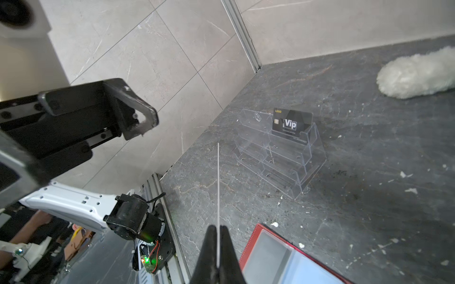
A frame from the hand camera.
x, y, z in millimeters of the dark Vip card relative to the camera (x right, y down, z forward)?
(141, -37, 305)
